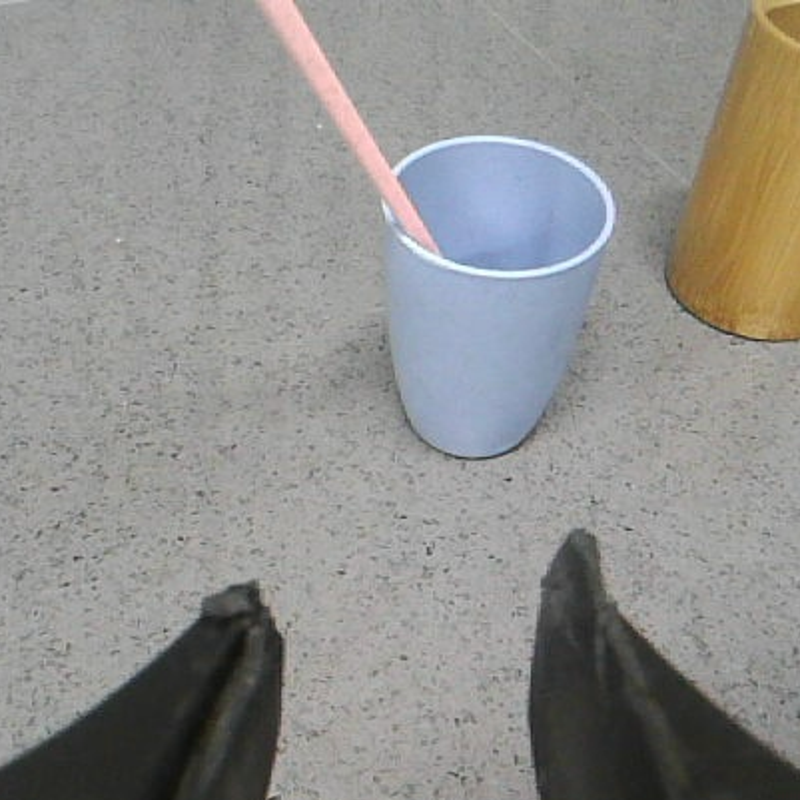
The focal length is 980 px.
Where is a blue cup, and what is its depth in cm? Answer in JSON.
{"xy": [487, 318], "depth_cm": 31.6}
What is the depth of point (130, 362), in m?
0.418
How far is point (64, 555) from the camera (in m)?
0.353
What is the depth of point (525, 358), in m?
0.336
